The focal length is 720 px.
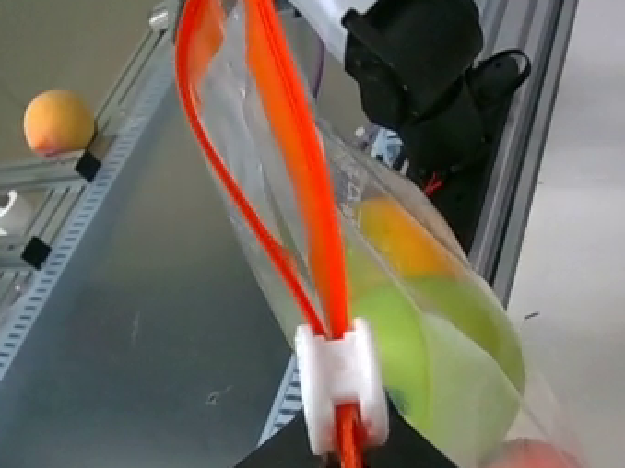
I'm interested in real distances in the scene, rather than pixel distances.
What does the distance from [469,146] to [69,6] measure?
137.5 cm

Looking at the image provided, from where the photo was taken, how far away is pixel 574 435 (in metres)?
0.388

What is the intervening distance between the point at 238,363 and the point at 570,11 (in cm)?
40.9

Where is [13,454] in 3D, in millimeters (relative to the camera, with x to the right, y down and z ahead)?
(-264, 195, 633)

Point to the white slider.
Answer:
(345,389)

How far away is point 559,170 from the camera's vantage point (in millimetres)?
518

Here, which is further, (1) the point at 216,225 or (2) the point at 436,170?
(1) the point at 216,225

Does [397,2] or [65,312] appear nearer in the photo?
[397,2]

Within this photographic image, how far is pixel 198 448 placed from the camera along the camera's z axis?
526mm

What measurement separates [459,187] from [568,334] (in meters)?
0.158

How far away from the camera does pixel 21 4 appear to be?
1621mm

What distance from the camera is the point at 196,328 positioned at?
61.3 cm

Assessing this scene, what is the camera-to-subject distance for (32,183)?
0.922 meters

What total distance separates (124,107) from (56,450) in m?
0.490

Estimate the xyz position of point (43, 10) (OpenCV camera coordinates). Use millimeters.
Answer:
(-585, -485, 1650)

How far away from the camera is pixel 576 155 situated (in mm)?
518

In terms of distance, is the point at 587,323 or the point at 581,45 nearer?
the point at 587,323

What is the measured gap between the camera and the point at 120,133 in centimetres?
91.2
